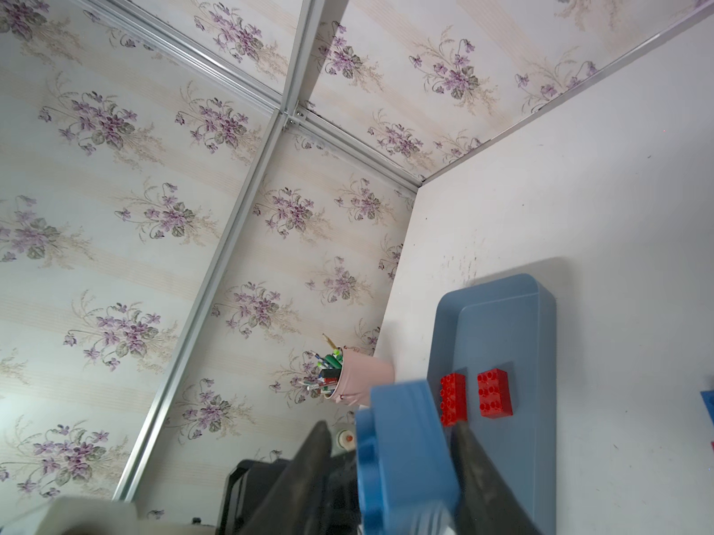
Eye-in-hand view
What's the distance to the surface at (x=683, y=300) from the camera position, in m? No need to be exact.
The depth is 0.23 meters.
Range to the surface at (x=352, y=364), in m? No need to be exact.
It's about 0.58 meters away.
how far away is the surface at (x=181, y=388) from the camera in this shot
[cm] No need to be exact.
About 65 centimeters.
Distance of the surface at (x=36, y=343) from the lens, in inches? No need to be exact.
It's roughly 23 inches from the lens.
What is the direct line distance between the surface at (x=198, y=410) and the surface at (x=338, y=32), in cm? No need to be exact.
Around 76 centimeters.
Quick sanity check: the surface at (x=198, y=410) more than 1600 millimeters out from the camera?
no
